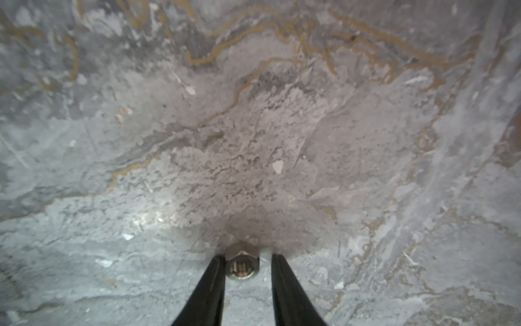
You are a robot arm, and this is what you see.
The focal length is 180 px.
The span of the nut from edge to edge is 17 millimetres.
